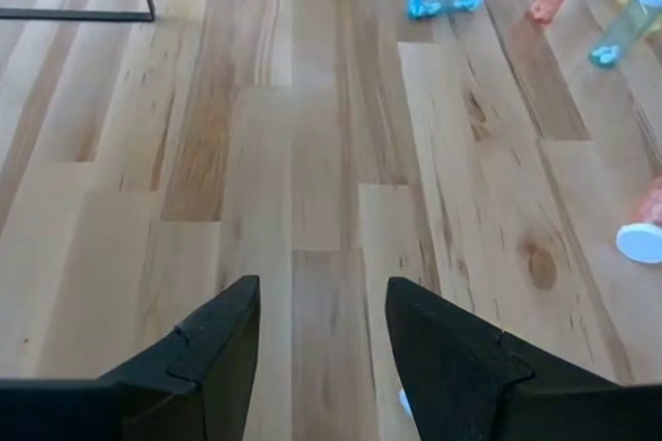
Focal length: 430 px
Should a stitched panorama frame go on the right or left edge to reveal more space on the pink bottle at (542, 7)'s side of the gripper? right
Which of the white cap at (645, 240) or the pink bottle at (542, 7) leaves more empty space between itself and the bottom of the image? the pink bottle
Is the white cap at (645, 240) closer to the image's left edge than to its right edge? no
